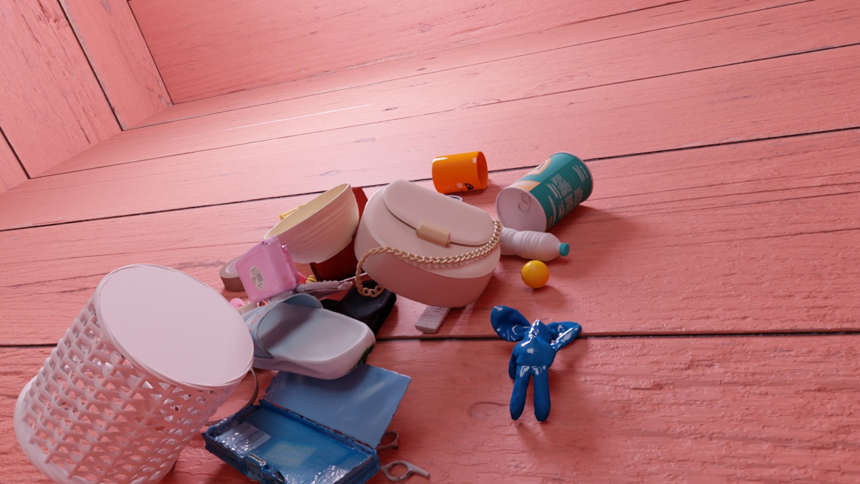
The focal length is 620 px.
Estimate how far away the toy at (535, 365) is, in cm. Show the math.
Endpoints: (513, 308), (513, 419)
Actual size: about 13.1 cm
Size in the image = 419 - 308 = 111 px
Distance from the camera = focal length * actual size / size in the image = 620 * 13.1 / 111 = 73.2 cm
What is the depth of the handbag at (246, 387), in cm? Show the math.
Endpoints: (238, 299), (211, 425)
Actual size: about 18.2 cm
Size in the image = sqrt((238 - 211)^2 + (425 - 299)^2) = 129 px
Distance from the camera = focal length * actual size / size in the image = 620 * 18.2 / 129 = 87.5 cm
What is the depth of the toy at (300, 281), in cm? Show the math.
Endpoints: (257, 303), (315, 277)
Actual size: about 10.6 cm
Size in the image = sqrt((315 - 257)^2 + (303 - 277)^2) = 64 px
Distance from the camera = focal length * actual size / size in the image = 620 * 10.6 / 64 = 102.7 cm
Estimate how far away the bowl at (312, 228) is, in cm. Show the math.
Endpoints: (265, 238), (349, 184)
Actual size: about 15.0 cm
Size in the image = sqrt((349 - 265)^2 + (238 - 184)^2) = 100 px
Distance from the camera = focal length * actual size / size in the image = 620 * 15.0 / 100 = 93.0 cm
